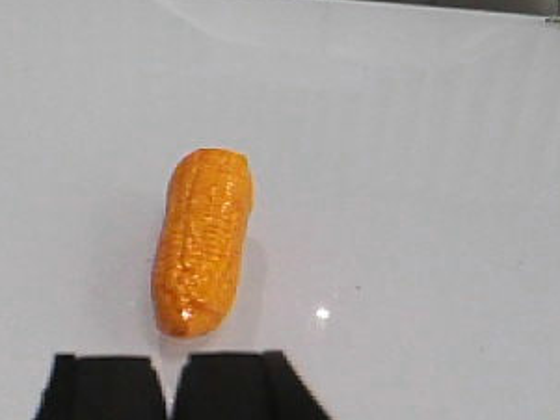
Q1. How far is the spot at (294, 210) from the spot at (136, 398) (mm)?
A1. approximately 419 millimetres

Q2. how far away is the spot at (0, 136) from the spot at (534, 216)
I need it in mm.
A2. approximately 322 millimetres

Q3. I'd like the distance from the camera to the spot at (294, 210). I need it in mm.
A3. approximately 521 millimetres

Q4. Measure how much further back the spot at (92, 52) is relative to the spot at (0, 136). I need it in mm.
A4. approximately 140 millimetres

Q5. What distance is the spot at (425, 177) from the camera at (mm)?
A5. approximately 575 millimetres

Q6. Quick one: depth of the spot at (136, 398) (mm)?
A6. approximately 103 millimetres

